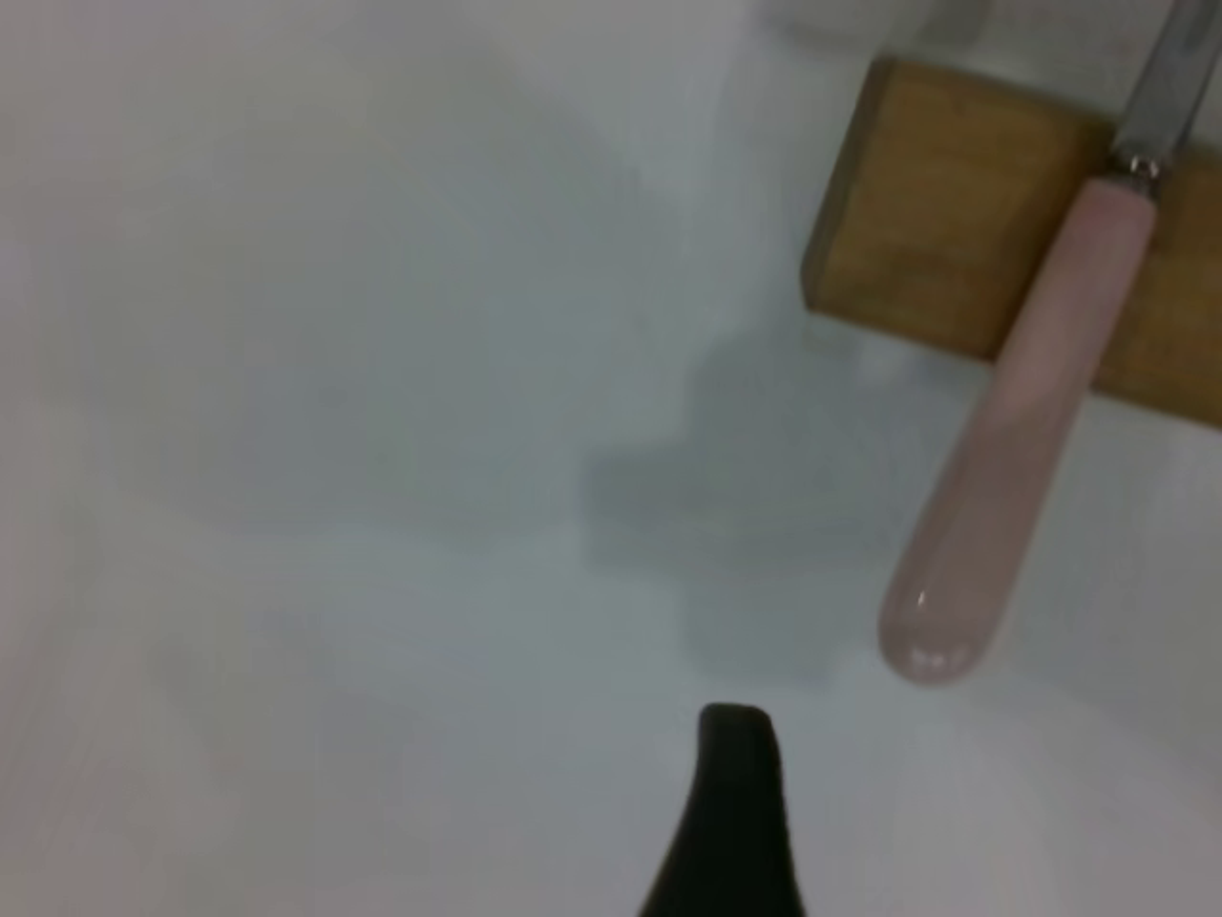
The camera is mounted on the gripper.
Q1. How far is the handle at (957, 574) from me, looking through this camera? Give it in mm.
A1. Roughly 139 millimeters.

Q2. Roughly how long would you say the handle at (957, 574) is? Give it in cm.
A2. 6.3 centimeters.

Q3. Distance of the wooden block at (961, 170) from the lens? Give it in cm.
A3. Depth: 14.5 centimeters.

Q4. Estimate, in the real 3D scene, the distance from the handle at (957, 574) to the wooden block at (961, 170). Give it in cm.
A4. 5.0 centimeters

